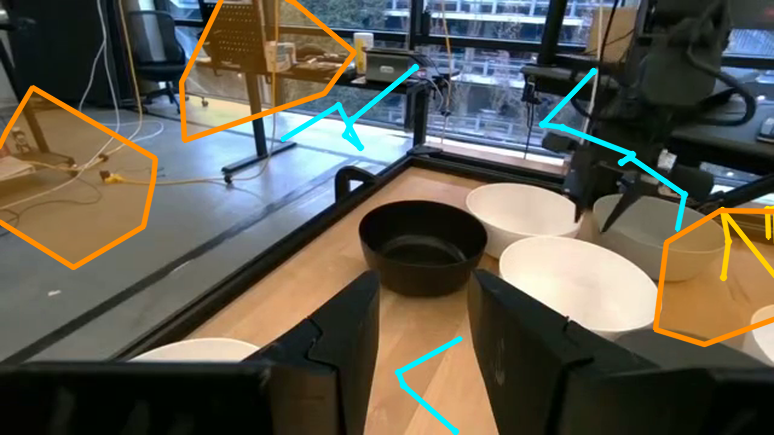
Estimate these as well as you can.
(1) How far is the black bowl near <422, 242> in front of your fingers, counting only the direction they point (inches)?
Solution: 16.4 inches
